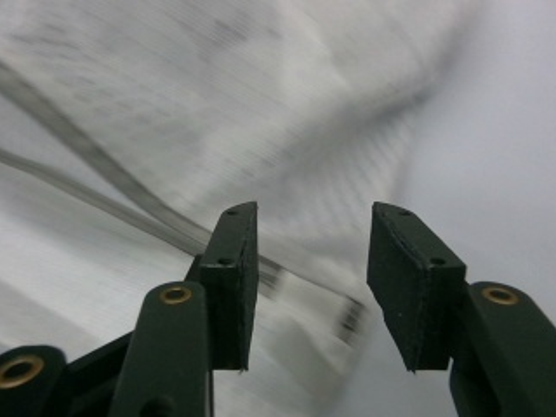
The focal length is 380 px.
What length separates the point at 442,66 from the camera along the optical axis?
218 millimetres

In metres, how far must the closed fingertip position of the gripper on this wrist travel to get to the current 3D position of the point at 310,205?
0.051

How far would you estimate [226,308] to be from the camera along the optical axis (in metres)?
0.076

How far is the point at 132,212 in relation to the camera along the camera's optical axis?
0.163m

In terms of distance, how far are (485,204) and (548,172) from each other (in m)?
0.039

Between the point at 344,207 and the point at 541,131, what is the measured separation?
0.374 feet

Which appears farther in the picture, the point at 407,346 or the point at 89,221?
the point at 89,221

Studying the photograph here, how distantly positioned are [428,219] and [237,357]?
0.112 m

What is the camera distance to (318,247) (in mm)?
152

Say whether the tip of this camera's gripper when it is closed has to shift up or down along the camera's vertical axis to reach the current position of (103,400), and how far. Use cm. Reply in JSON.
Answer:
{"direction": "down", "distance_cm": 2.5}

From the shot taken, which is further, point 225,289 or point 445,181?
point 445,181

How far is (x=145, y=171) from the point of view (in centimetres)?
17.3

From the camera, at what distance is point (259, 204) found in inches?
6.44

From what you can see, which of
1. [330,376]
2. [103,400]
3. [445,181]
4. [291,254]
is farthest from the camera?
[445,181]

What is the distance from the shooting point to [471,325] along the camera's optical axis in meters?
0.064

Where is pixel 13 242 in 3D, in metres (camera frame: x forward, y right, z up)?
(0.156, -0.109, -0.014)

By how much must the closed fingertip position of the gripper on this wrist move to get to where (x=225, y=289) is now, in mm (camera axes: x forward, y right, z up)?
(-37, -21, -10)

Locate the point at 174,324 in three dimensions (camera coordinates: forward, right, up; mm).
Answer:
(63, -17, -19)

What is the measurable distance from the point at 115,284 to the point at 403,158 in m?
0.137

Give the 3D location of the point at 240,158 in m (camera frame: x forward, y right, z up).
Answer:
(0.177, -0.017, 0.023)

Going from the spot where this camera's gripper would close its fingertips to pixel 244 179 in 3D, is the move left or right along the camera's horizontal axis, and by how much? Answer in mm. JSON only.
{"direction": "left", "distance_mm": 25}

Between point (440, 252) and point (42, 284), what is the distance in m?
0.144

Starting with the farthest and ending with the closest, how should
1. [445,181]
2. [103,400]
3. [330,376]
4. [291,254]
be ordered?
[445,181], [291,254], [330,376], [103,400]

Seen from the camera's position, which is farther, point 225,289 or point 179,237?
point 179,237

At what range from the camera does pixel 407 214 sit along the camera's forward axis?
0.094 meters

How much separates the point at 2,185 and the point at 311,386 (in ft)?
0.519

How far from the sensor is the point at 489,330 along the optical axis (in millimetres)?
58
